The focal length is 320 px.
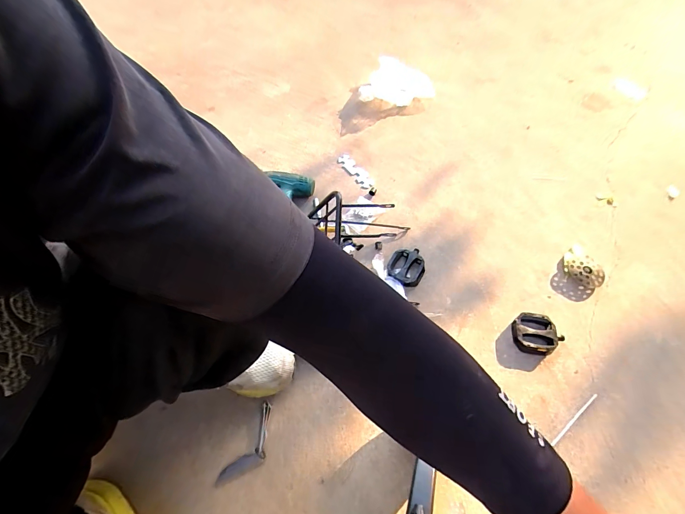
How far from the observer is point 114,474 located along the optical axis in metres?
0.511

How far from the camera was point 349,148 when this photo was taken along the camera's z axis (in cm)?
86.0

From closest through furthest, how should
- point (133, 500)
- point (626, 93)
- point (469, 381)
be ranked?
point (469, 381)
point (133, 500)
point (626, 93)

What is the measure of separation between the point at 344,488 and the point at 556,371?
428 mm

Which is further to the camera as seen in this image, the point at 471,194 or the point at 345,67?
the point at 345,67

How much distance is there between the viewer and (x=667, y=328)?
627 millimetres

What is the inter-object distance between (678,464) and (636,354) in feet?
0.567

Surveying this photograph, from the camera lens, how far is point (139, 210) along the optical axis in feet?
0.466

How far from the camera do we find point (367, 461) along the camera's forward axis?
1.699ft

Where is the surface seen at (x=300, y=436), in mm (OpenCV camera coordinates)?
(-71, 300, 535)

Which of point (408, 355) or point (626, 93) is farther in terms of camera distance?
point (626, 93)

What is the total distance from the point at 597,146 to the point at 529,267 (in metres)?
0.501

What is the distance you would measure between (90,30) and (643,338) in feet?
2.866

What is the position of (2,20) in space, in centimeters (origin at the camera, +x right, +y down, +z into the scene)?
(-12.4, -8.6, 11.6)

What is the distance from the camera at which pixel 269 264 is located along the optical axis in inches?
6.63

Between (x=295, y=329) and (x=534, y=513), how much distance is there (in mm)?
187

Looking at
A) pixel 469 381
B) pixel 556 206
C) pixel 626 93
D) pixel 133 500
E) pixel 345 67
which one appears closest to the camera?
pixel 469 381

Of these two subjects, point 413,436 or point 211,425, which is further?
point 211,425

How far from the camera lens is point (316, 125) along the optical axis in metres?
0.900

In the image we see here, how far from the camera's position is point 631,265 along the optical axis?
0.704m

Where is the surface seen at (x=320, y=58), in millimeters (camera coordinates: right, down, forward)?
(-68, -604, 974)

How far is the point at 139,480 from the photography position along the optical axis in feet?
1.670

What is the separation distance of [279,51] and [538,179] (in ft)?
2.922
